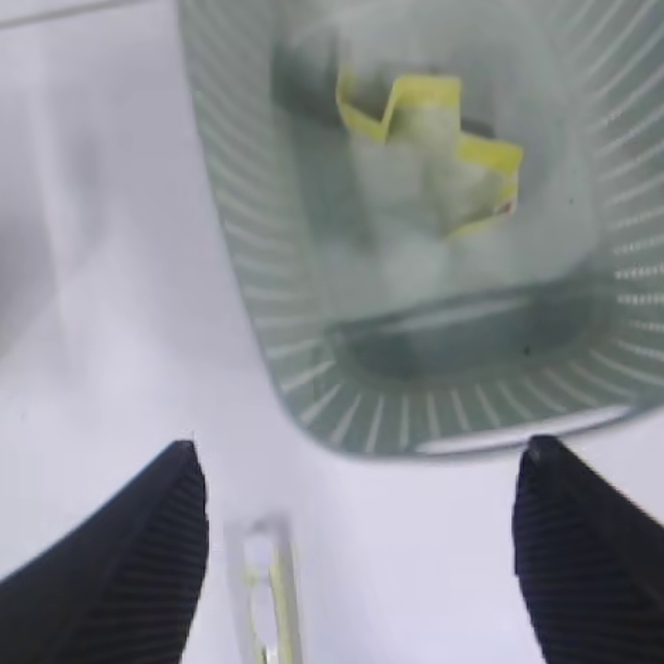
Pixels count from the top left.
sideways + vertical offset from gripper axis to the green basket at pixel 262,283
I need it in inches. left by 1.3 in / down by 1.1 in
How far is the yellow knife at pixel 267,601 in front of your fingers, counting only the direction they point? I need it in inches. 4.7 in
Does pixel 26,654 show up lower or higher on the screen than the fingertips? lower
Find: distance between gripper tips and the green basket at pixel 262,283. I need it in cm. 15.9 cm
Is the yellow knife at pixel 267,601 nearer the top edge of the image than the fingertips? no
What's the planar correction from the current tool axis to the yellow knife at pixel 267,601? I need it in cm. left by 3.5 cm / down by 16.1 cm
